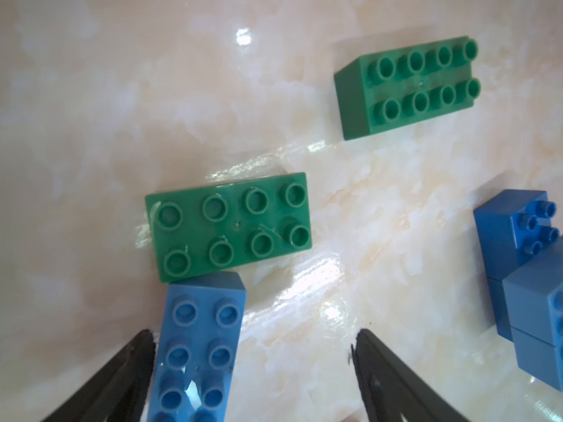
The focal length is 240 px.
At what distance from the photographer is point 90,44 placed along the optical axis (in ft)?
0.27

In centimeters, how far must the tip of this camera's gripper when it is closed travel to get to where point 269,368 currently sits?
4.3

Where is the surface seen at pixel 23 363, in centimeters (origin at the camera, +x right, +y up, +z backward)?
(-10.4, -5.8, -8.5)

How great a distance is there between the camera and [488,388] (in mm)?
195

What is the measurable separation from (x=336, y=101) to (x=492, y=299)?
0.17 m

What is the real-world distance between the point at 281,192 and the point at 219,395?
0.07 m

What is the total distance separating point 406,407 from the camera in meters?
0.07

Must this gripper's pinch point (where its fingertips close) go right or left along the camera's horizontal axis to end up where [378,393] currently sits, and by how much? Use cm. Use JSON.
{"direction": "right", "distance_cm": 4.3}

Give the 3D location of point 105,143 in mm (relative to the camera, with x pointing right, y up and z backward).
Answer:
(-71, 26, -88)

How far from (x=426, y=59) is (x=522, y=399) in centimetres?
26.0

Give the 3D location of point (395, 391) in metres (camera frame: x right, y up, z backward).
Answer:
(0.033, -0.050, -0.075)

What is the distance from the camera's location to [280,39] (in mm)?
108

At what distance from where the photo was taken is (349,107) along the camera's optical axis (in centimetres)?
11.7

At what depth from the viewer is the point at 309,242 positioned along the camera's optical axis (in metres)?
0.10

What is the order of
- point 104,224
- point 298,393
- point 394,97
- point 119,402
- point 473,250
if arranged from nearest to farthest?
1. point 119,402
2. point 104,224
3. point 394,97
4. point 298,393
5. point 473,250

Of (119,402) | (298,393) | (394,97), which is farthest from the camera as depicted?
(298,393)

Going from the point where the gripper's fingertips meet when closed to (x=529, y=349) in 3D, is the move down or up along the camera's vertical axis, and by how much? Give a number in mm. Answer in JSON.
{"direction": "down", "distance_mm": 28}

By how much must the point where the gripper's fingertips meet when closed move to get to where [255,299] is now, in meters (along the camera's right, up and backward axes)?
(-0.004, 0.007, -0.024)

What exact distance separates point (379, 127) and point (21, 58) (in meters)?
0.14

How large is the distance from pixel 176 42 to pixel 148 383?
126 mm

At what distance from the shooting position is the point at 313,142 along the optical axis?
121 millimetres

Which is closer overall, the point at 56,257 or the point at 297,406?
the point at 56,257

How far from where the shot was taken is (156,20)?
8.9cm

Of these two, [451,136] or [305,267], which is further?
[451,136]

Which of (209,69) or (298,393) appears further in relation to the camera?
(298,393)

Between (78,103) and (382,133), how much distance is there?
0.14 meters

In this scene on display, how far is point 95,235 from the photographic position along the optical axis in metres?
0.09
